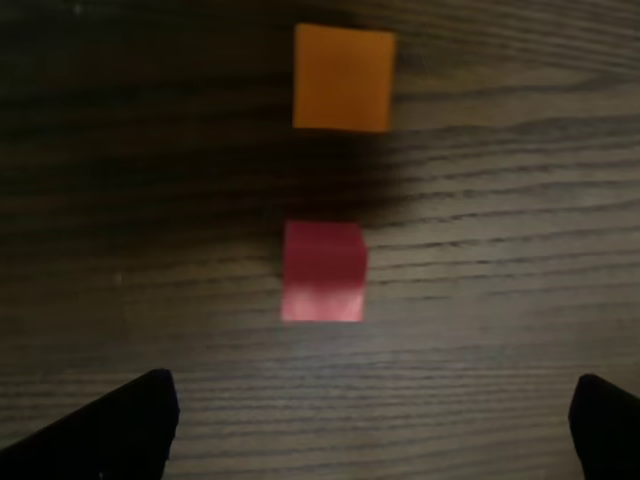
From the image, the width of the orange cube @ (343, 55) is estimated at 1.0 inches.
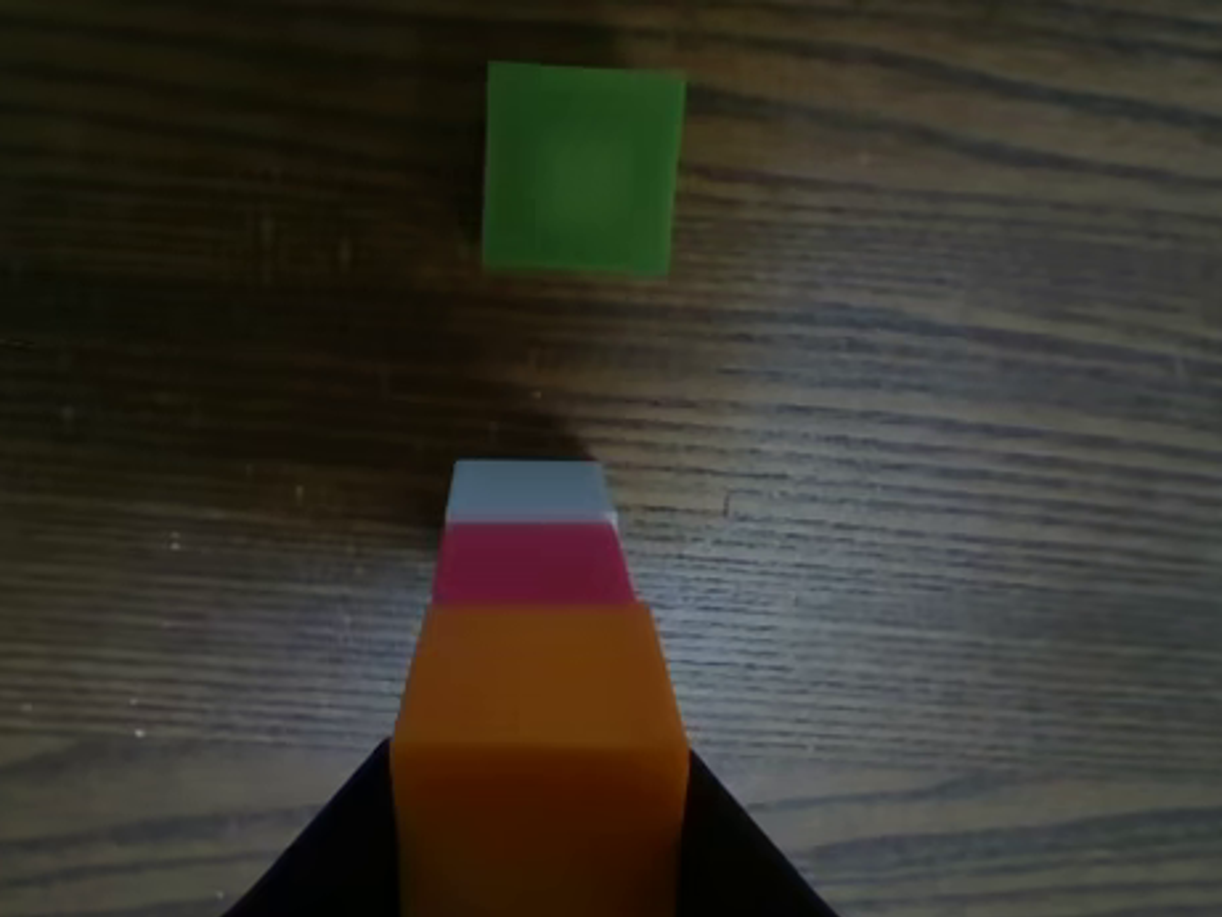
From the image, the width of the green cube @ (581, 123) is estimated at 1.0 inches.
